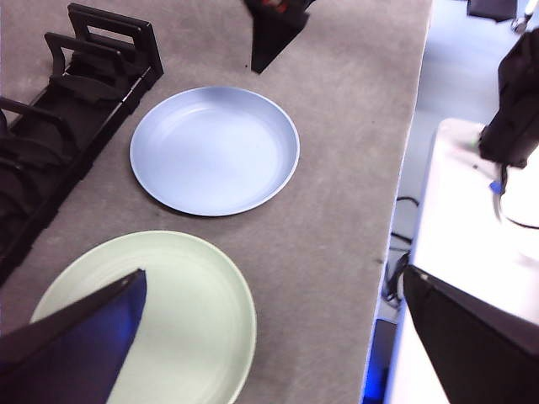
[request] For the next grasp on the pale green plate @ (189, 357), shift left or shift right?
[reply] Pretty sure it's left.
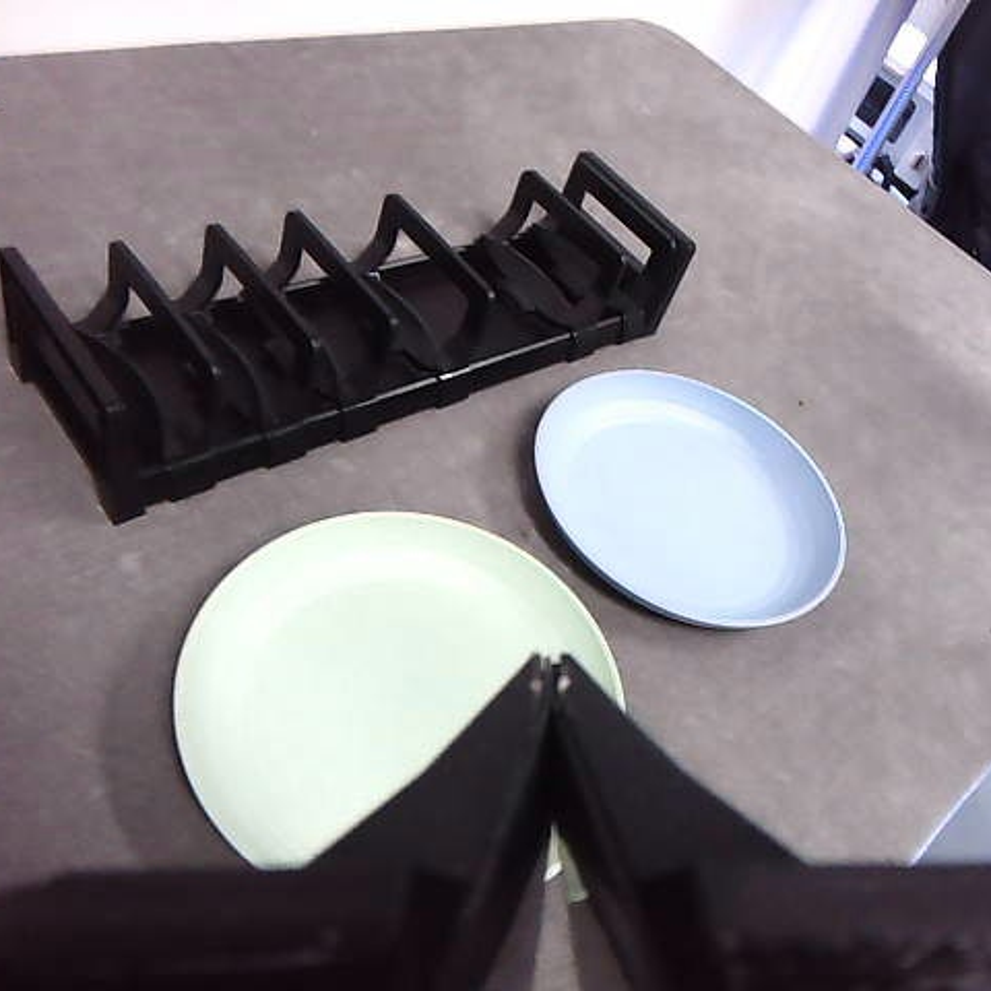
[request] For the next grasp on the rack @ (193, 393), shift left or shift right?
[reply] Pretty sure it's left.
